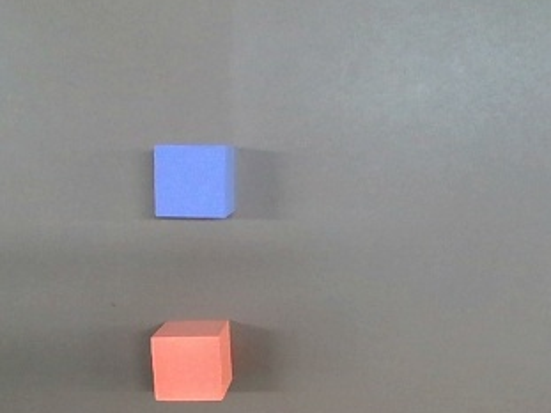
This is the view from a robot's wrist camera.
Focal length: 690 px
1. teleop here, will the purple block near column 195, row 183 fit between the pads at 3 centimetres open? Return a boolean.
False
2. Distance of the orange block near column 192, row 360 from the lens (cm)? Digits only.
61
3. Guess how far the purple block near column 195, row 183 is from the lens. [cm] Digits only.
58
